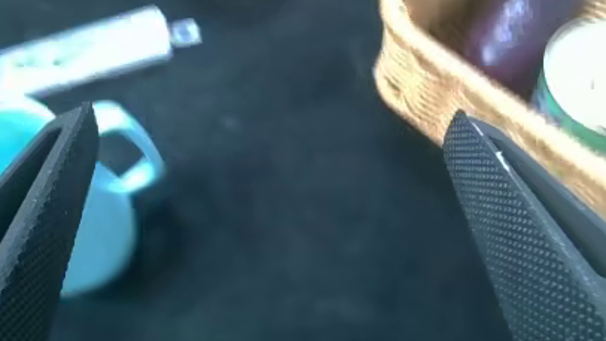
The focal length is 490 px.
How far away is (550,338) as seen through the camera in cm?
9.1

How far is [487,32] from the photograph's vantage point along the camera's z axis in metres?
0.258

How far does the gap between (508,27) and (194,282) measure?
209mm

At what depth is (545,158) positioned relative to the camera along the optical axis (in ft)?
0.707

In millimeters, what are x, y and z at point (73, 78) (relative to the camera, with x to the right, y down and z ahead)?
(-157, -63, 311)

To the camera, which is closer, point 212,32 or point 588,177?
point 588,177

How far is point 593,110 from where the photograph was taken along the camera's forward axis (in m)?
0.236

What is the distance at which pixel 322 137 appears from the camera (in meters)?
0.287

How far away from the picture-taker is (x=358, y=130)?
28.8 centimetres

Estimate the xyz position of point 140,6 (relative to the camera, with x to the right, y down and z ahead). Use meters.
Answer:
(-0.119, -0.120, 0.338)

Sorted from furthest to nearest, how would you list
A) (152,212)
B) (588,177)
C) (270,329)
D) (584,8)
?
(584,8) → (152,212) → (270,329) → (588,177)

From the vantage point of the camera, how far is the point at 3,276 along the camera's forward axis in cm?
7.3

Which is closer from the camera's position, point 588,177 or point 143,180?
point 588,177

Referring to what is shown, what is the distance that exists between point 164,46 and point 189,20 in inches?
1.25

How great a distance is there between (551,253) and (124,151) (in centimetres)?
25.6

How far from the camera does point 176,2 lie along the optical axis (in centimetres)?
33.7

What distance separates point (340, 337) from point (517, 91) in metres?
0.151

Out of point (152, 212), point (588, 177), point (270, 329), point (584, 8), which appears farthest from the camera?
point (584, 8)

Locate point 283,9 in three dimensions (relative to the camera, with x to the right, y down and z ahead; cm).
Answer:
(-1.4, -10.9, 32.6)

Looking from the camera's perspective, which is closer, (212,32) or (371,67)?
(371,67)

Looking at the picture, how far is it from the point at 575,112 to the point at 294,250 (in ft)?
0.487

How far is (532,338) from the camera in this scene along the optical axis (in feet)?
0.318

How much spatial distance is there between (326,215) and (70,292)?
149 mm
